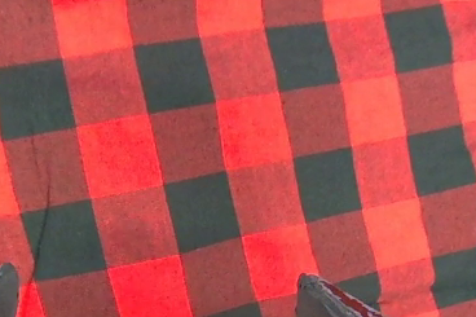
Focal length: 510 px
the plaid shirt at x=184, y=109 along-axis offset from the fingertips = 15.3 cm
